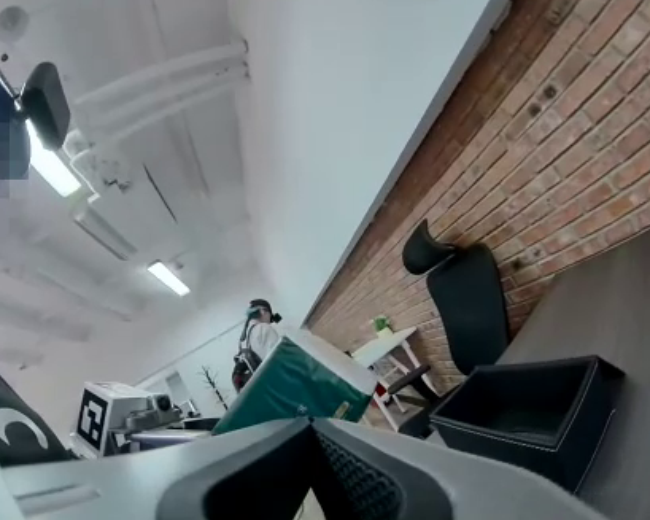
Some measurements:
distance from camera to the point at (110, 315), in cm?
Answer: Close to 341.5 centimetres.
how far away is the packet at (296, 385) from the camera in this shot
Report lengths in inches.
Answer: Close to 5.5 inches.
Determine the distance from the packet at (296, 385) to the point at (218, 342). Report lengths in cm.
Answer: 461.5 centimetres or so.
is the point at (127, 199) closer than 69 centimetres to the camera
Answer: No.
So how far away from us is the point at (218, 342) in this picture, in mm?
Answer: It's about 4059 millimetres away.
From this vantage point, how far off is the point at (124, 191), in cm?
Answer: About 159.0 centimetres from the camera.
